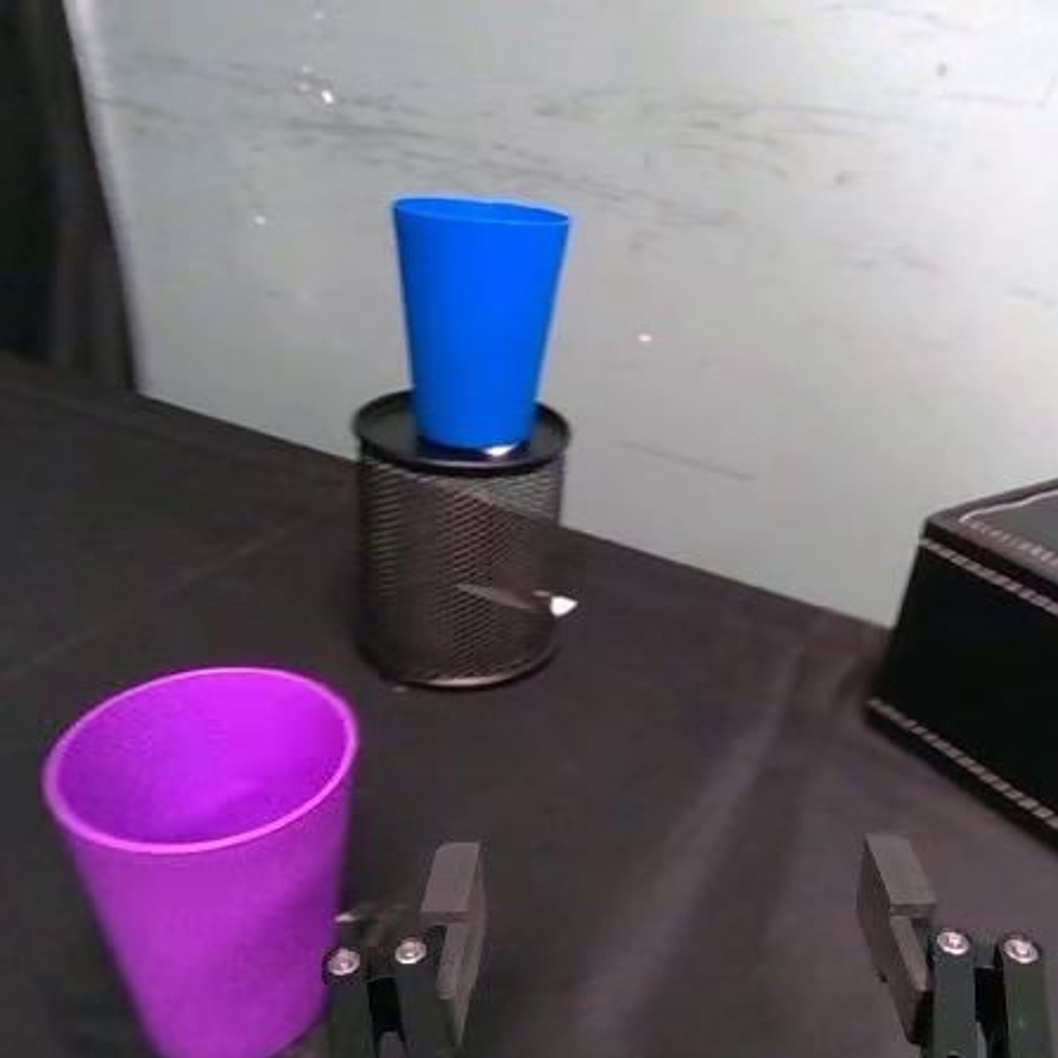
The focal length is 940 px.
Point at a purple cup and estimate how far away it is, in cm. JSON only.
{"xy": [211, 855], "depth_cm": 17.5}
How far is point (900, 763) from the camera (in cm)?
36.2
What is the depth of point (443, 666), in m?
0.37
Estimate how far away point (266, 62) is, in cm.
81.2
